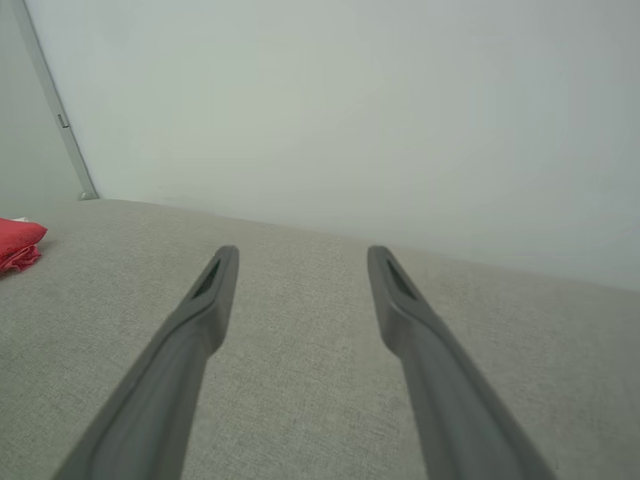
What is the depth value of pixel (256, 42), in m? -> 0.558 metres
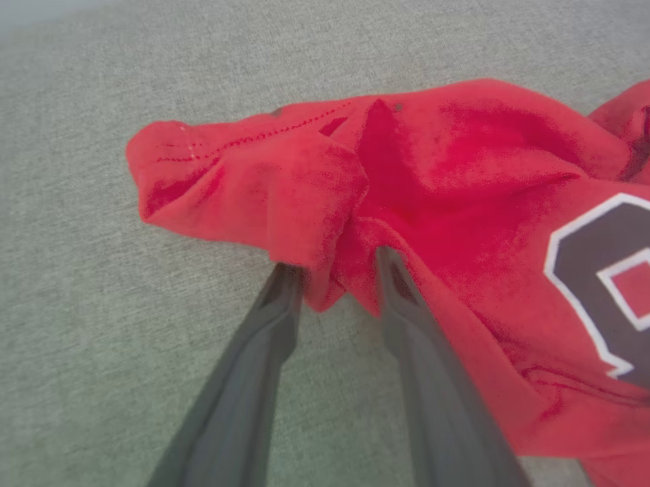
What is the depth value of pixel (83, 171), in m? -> 0.139 metres
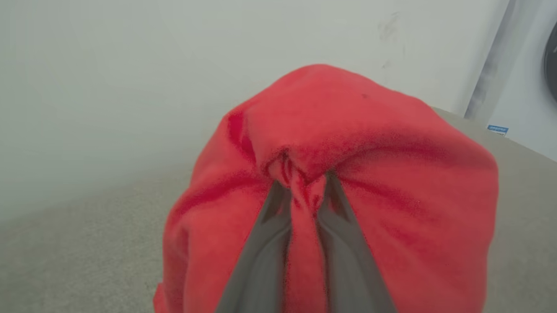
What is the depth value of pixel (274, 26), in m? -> 0.544 metres
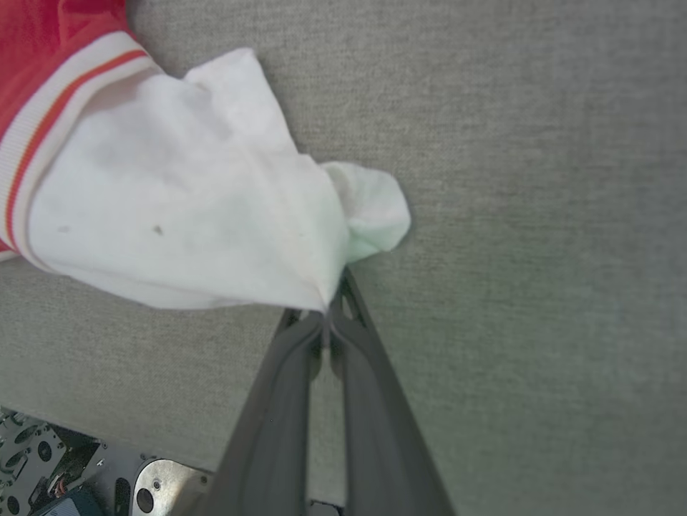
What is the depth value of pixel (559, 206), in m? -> 0.104 metres
